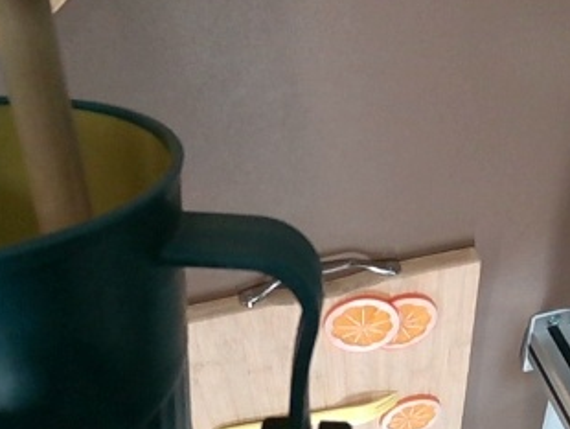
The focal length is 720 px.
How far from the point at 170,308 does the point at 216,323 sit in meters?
0.387

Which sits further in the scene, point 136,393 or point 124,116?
point 124,116

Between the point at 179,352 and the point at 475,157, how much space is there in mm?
374

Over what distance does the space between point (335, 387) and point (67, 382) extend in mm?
498

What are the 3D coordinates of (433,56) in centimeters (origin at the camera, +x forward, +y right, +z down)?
(41.8, 8.8, -9.4)

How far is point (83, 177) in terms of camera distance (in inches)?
5.35

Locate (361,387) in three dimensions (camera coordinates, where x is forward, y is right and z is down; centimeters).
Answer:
(59.5, 6.5, 14.5)

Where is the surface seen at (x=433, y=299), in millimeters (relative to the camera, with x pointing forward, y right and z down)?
(537, 113, 65)

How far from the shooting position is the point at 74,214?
5.27 inches

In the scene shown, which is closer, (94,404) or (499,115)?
(94,404)

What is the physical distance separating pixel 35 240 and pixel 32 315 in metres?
0.011

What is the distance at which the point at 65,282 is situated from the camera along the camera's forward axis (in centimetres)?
10.5

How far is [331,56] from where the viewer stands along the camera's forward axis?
0.406 metres

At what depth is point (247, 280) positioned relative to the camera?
0.511m

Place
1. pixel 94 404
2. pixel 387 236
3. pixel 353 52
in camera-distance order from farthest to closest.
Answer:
pixel 387 236 > pixel 353 52 > pixel 94 404

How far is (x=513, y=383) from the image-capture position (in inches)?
26.26

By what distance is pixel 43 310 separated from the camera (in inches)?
4.11

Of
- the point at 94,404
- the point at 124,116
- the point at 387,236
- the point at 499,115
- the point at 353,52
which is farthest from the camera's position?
the point at 387,236

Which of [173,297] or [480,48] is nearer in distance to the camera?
[173,297]

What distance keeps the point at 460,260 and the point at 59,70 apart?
1.433 feet

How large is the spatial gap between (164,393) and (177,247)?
0.029 m

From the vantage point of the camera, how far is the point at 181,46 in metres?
0.388

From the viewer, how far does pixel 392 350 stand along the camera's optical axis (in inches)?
22.41
